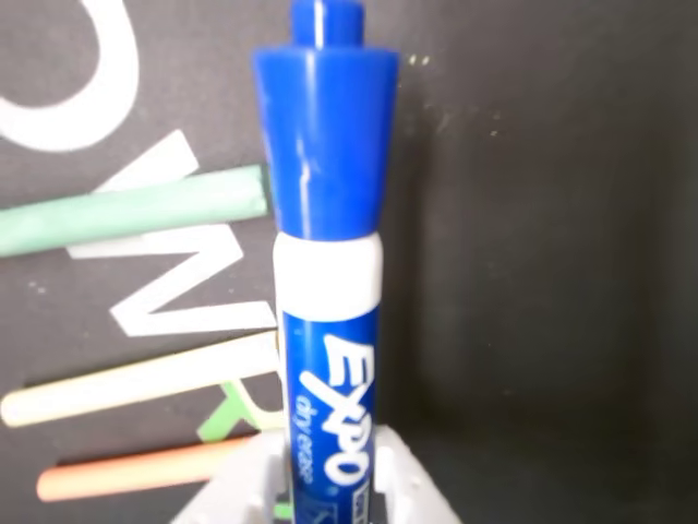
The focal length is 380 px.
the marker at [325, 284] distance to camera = 5.9 cm
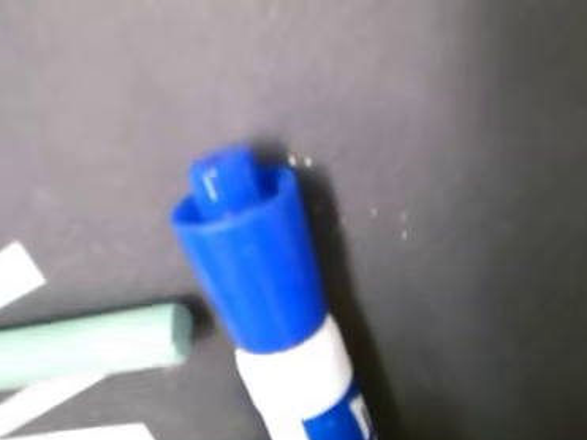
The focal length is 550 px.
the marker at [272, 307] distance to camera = 7.5 cm
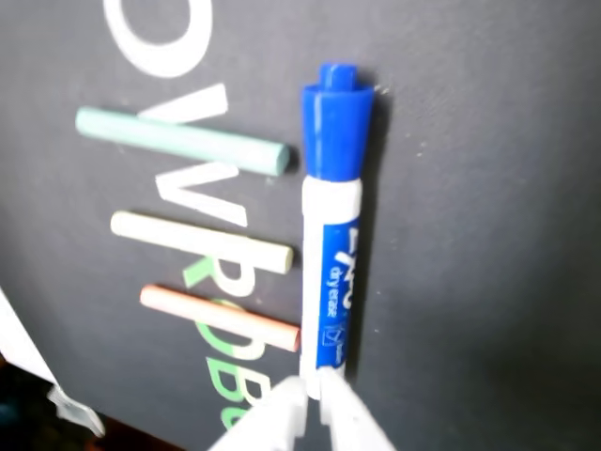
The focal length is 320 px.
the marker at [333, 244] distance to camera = 9.5 cm
